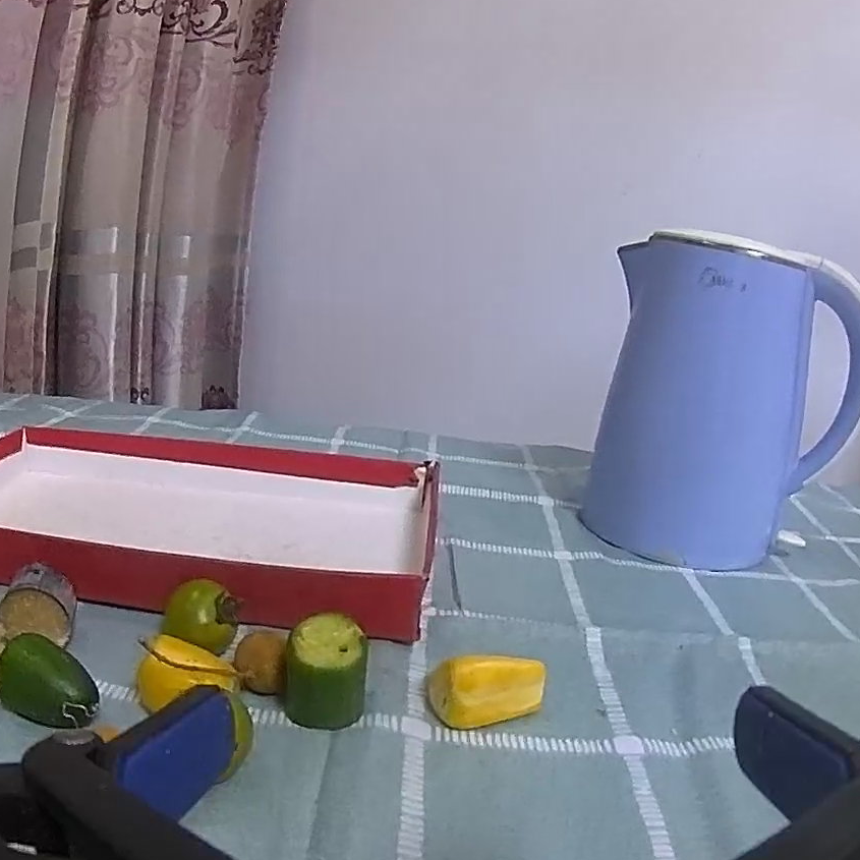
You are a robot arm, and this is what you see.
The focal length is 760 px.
How wide is the yellow wedge, for grasping purposes, in centimeters?
Answer: approx. 3.1 cm
What's the span of the yellow wedge along its longest direction, in centimeters?
Answer: approx. 5.0 cm
Tell me the distance from the viewpoint to the blue kettle. Measure in centimeters.
Answer: approx. 49.6 cm
How far would I have to move to get from the empty red tray near (153, 564) to the cucumber stub near (328, 672) in a straight line, in centimeters?
Answer: approx. 11.7 cm
